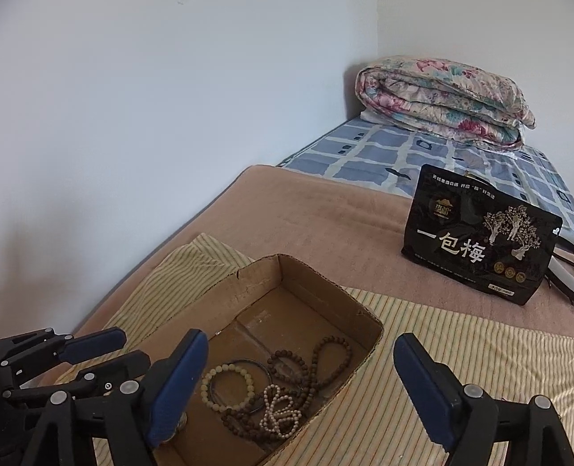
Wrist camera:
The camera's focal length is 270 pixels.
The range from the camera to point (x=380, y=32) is 115 cm.
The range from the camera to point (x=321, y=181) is 60 cm.
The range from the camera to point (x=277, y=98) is 67 cm.
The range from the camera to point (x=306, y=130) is 85 cm.
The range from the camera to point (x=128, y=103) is 35 cm.
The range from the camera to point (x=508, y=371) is 23 cm.
